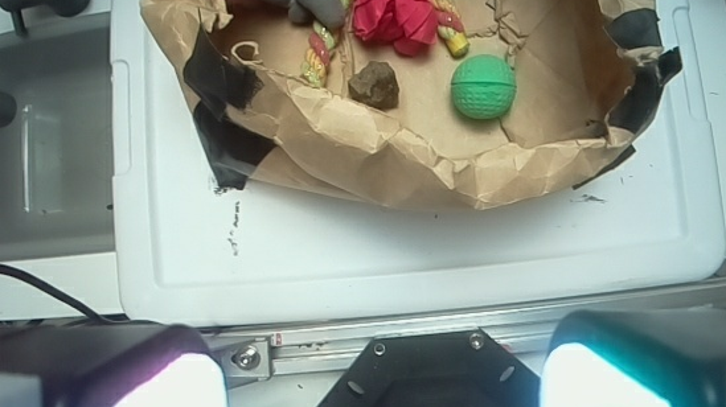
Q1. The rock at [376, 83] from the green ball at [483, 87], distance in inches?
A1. They're about 2.5in apart.

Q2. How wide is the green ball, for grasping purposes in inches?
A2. 1.5in wide.

